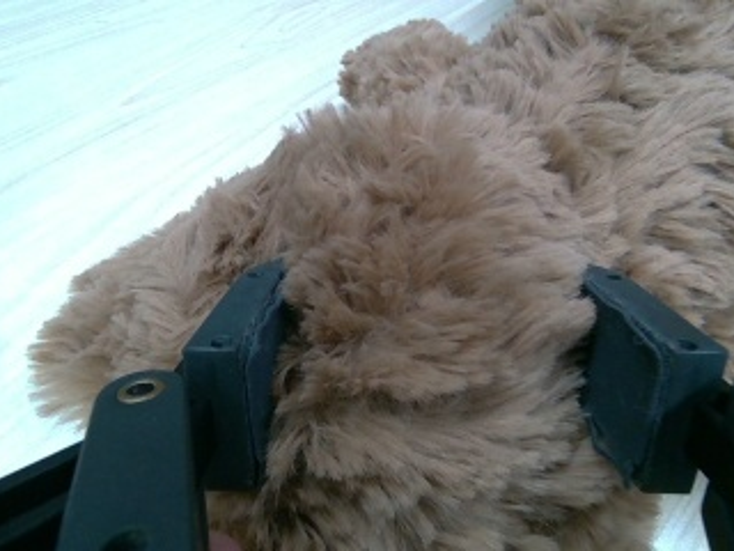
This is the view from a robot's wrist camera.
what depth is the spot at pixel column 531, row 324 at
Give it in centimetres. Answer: 8.4cm
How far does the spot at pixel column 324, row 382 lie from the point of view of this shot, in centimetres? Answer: 8.2cm
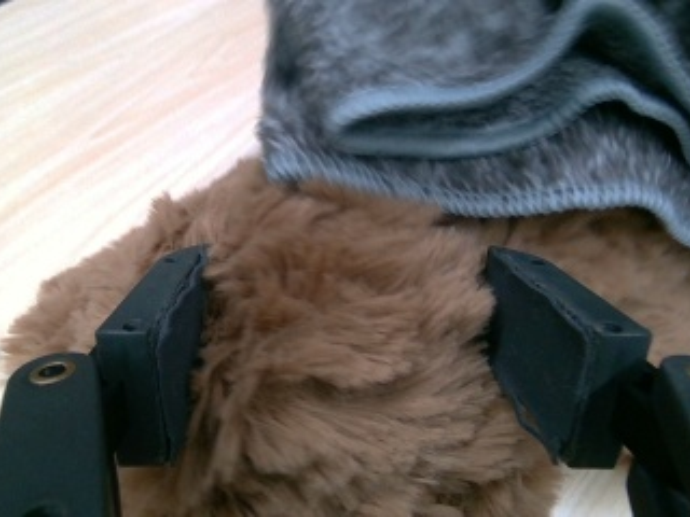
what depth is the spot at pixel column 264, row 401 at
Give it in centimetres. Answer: 8.2cm
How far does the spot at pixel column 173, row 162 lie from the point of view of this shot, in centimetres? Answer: 25.3cm
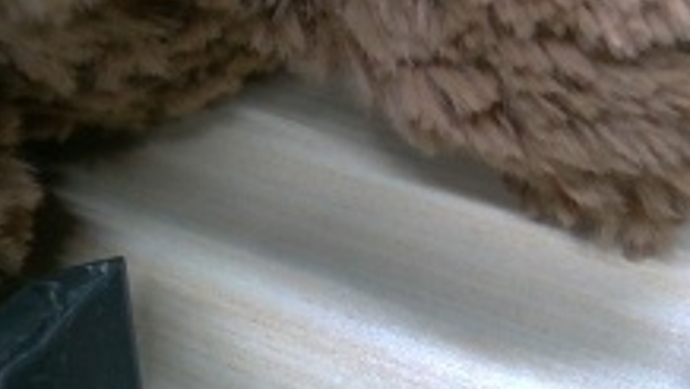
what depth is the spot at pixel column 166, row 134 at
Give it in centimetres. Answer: 12.6cm
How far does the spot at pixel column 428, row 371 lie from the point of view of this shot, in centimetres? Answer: 10.1cm
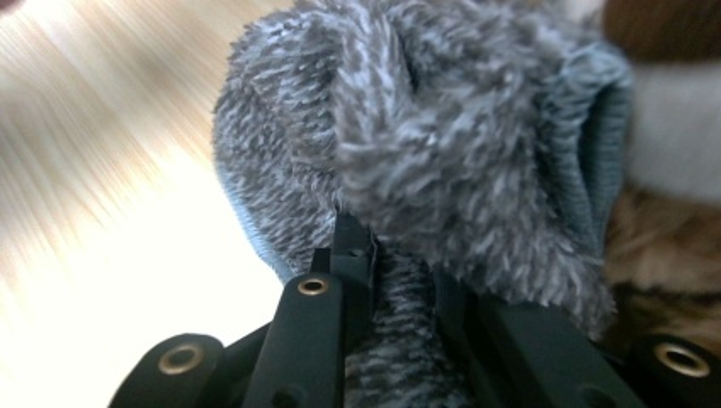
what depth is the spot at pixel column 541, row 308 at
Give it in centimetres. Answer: 6.5cm
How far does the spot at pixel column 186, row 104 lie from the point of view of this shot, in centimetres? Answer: 15.9cm
